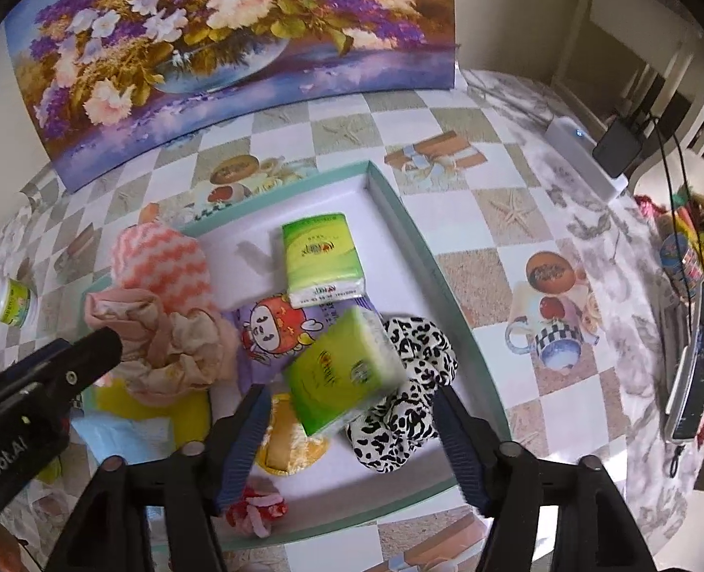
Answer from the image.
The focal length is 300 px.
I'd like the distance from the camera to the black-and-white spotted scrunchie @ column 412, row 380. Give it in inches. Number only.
6.1
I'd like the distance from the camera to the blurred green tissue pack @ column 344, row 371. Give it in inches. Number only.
5.7
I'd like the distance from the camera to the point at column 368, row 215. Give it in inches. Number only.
9.4
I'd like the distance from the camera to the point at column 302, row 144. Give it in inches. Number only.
11.0
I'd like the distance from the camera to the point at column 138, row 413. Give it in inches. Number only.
5.8
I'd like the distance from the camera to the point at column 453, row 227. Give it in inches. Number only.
9.2
